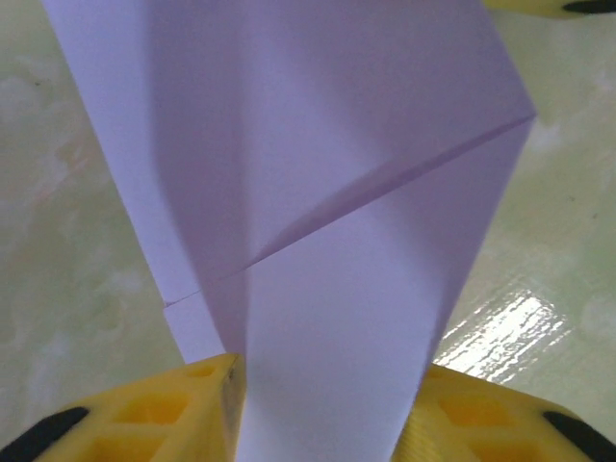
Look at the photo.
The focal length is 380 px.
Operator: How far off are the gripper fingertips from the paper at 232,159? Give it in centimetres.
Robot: 5.3
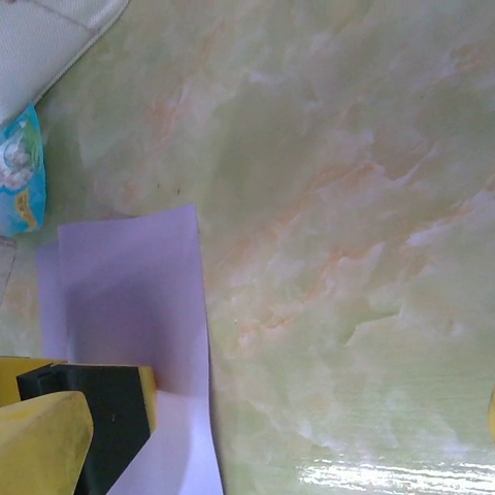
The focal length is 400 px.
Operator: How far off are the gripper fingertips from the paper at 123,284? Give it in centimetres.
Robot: 18.7
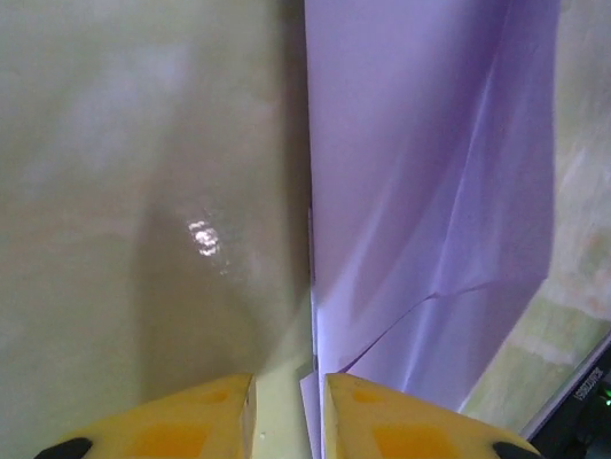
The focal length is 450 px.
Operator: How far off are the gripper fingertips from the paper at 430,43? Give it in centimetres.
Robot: 7.9
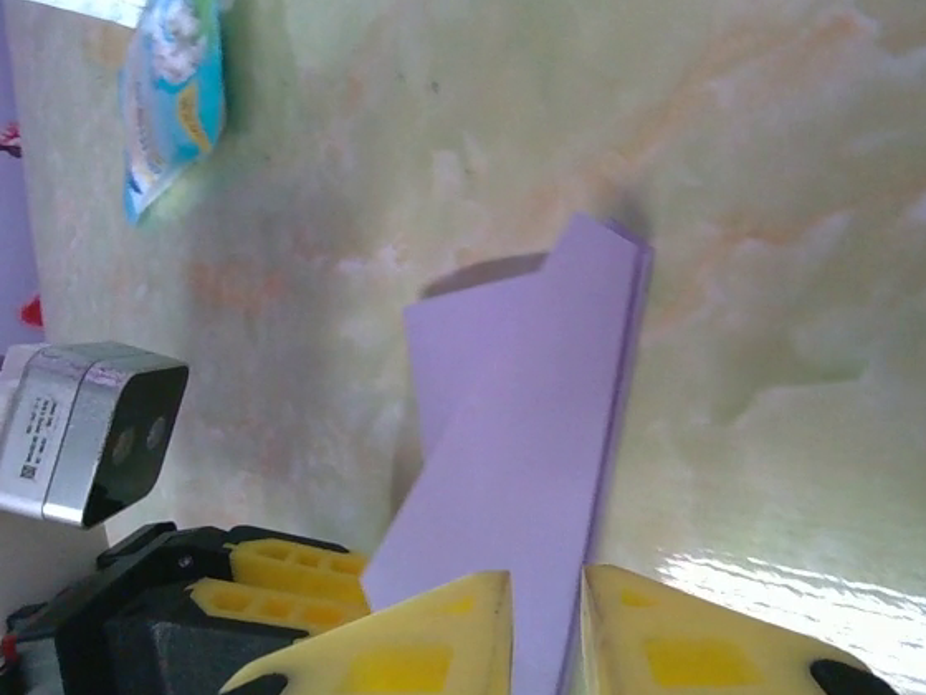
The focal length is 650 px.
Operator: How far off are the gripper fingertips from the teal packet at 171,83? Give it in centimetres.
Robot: 26.6
